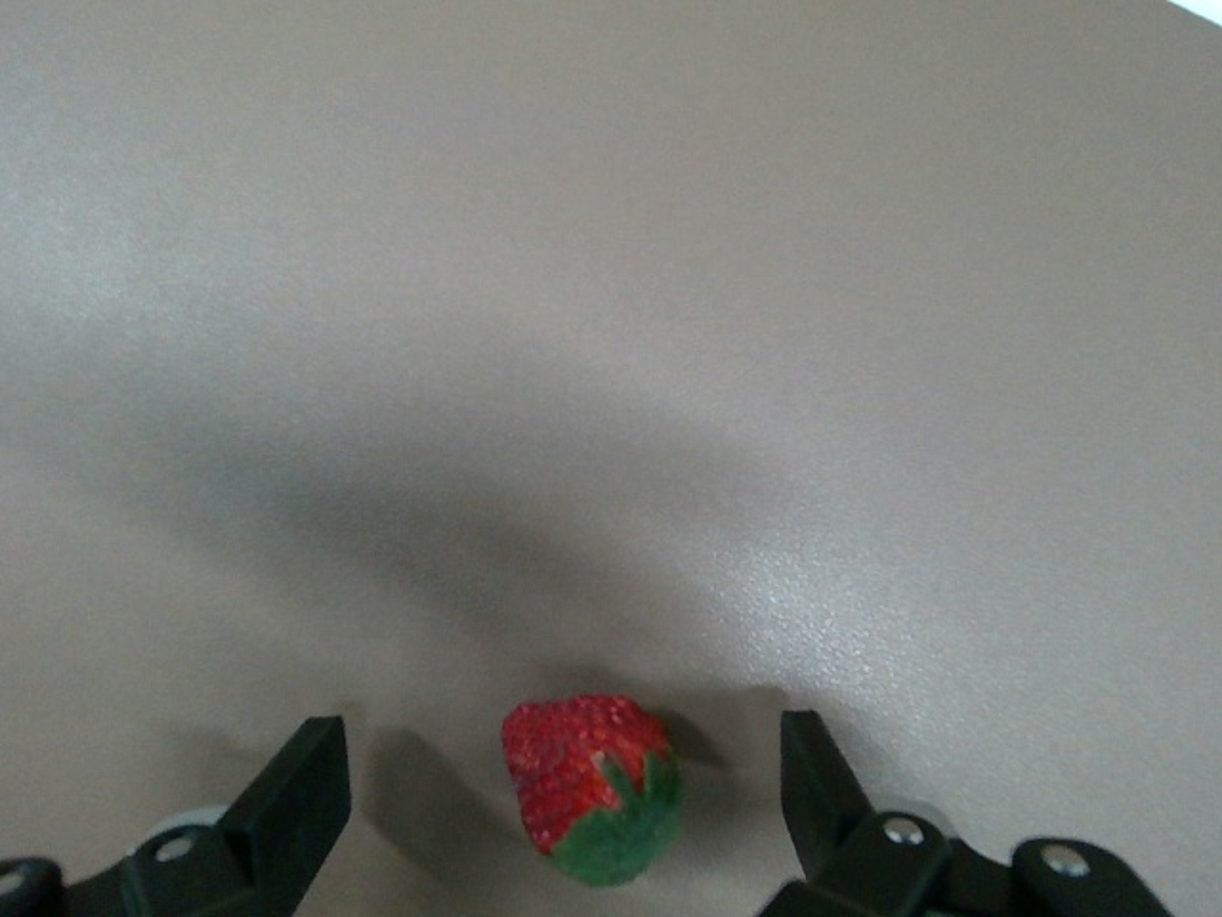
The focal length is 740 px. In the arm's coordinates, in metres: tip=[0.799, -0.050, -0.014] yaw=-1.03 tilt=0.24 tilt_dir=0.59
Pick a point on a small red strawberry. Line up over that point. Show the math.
Small red strawberry: at (592, 759)
Spot straight below the gripper: (567, 730)
Offset right in the picture ≈ 0.007 m
Offset up in the picture ≈ 0.003 m
Picture right, in the arm's axes = (cos(yaw), sin(yaw)) = (cos(-1.03), sin(-1.03)) = (0.515, -0.857)
Picture up, in the arm's axes = (-sin(yaw), cos(yaw)) = (0.857, 0.515)
Move = offset right · picture right + offset up · picture up = 0.007 · (0.515, -0.857) + 0.003 · (0.857, 0.515) = (0.006, -0.004) m
New position = tip + move = (0.799, -0.050) + (0.006, -0.004) = (0.805, -0.054) m
Length of the move = √(0.006² + (-0.004)²) = 0.007 m
Lined up before moving (within 0.02 m)? 0.007 < 0.02, so yes
